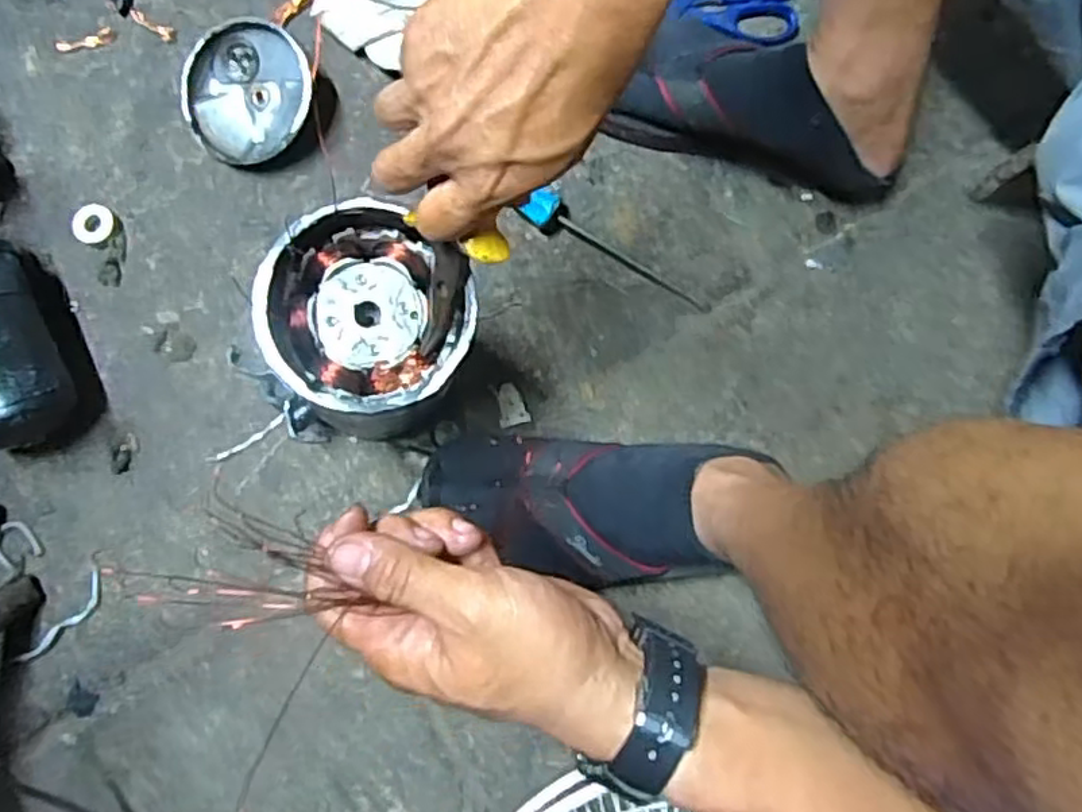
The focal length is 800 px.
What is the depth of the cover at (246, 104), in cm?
62.4
